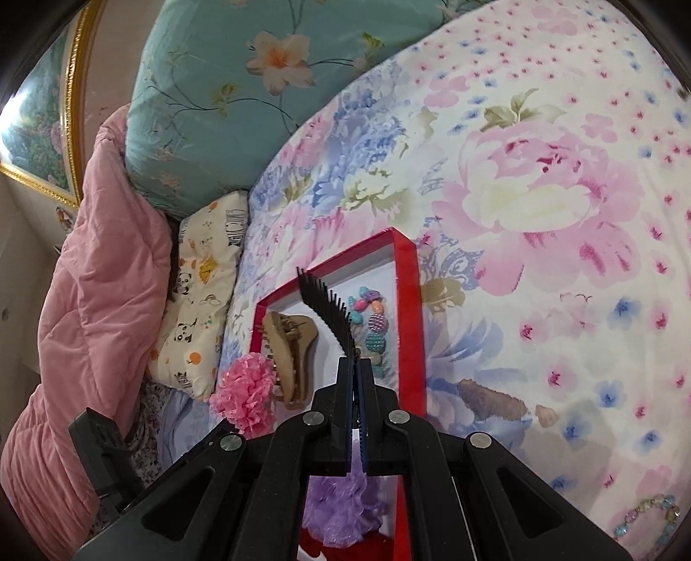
Can you see the purple scrunchie?
Answer: yes
Which is further into the scene, the surface at [376, 299] or the surface at [533, 312]?
Answer: surface at [376, 299]
Give the pixel coordinates of the box.
Answer: [408, 311]
From this vantage point, how far off is the surface at [330, 393] (centimeters)?
Answer: 9.9
